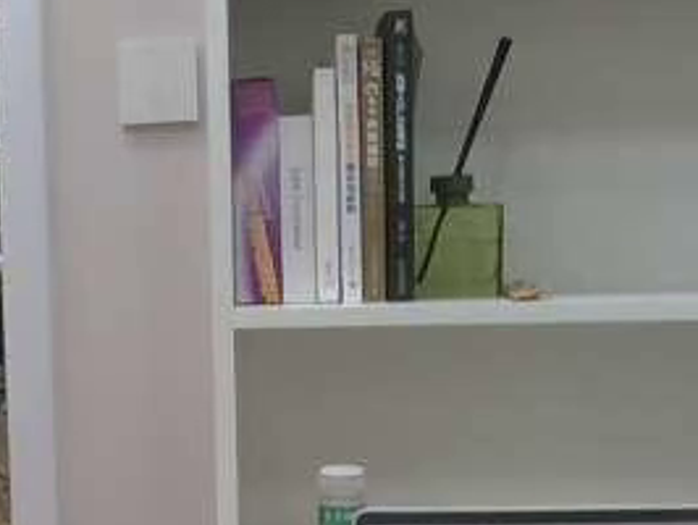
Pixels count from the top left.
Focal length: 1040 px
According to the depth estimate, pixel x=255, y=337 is 1.133 meters from the camera.
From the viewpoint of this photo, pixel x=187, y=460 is 1.135 meters away.
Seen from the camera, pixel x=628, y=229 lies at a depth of 1.167 meters.
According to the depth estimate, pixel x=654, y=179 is 1.169 meters from the camera.
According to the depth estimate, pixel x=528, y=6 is 1.154 meters from the camera.
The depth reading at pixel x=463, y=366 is 1.155 meters.
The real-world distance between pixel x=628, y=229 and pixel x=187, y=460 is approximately 0.534 meters.
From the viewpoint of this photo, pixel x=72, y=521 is 1.127 meters away.
